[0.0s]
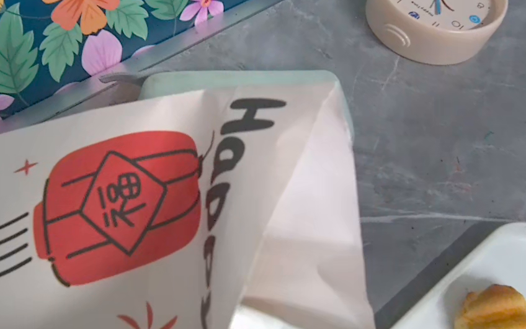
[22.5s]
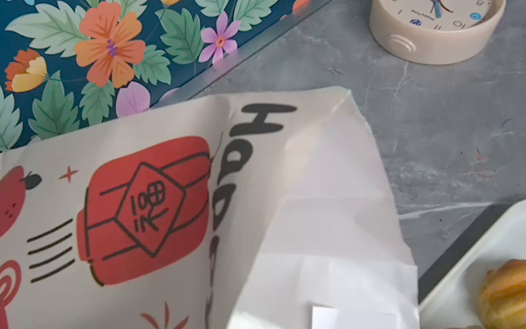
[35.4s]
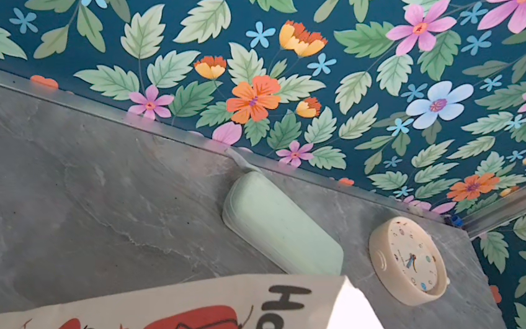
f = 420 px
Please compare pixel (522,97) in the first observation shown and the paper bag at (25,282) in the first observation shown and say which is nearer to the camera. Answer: the paper bag at (25,282) in the first observation shown
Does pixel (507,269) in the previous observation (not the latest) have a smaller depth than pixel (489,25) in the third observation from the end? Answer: yep
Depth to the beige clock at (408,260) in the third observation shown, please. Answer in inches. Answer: 26.0 inches
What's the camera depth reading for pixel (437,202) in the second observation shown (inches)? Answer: 14.5 inches
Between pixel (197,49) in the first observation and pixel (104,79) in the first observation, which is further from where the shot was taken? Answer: pixel (197,49) in the first observation
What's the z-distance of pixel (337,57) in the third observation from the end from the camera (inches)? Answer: 16.8 inches
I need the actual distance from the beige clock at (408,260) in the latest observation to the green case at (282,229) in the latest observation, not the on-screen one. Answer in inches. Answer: 9.9 inches
